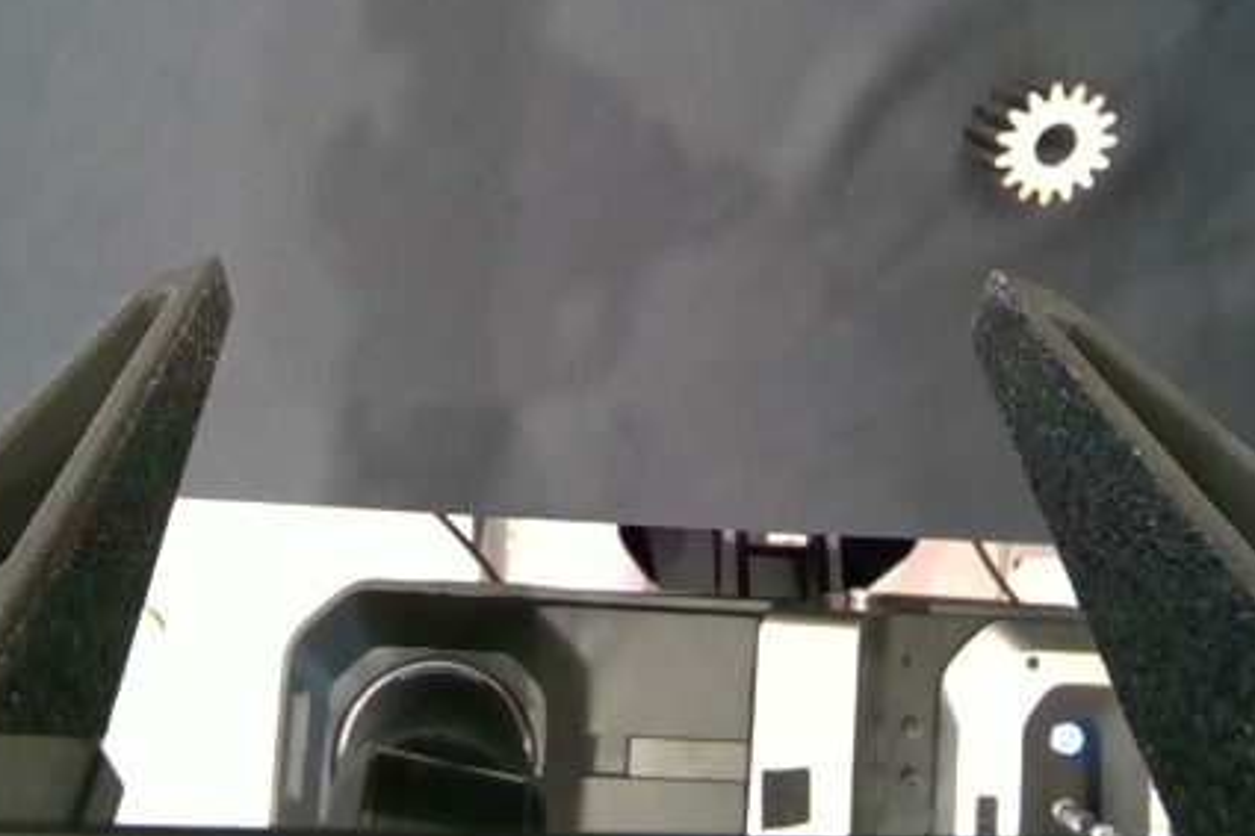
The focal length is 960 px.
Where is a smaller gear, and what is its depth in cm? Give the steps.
Pixel: (1037, 131)
Edge pixels: (1035, 90), (1051, 201)
Apparent size = √((1051 - 1035)² + (201 - 90)²) = 112 px
True size ≈ 4.0 cm
Distance from the camera = focal length · true size / apparent size = 960 · 4.0 / 112 = 34.3 cm
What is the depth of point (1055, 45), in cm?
34.4
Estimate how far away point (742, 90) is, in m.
0.35
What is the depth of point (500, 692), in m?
0.44
